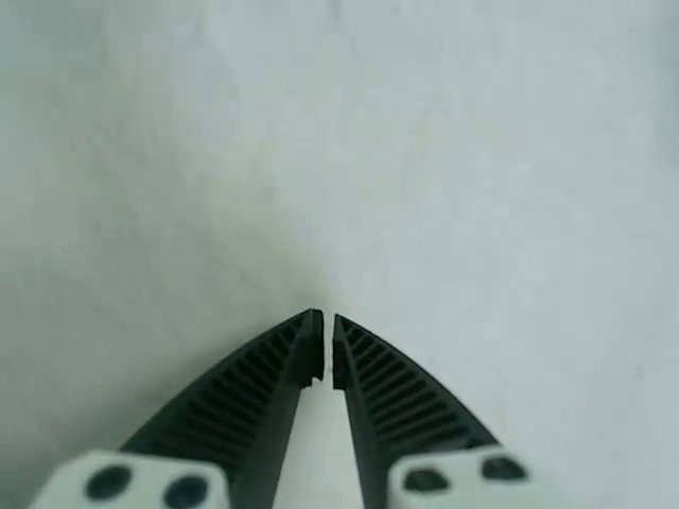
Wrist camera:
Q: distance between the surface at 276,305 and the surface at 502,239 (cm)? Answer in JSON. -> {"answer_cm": 6.8}
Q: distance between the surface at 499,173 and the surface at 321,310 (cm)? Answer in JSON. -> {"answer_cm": 6.6}
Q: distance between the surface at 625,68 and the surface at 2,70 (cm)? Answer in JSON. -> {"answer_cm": 18.0}
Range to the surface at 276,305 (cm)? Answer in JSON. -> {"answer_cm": 13.2}
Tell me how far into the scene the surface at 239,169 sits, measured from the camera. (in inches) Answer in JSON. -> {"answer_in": 5.3}
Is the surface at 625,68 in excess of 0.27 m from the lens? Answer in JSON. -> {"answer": false}
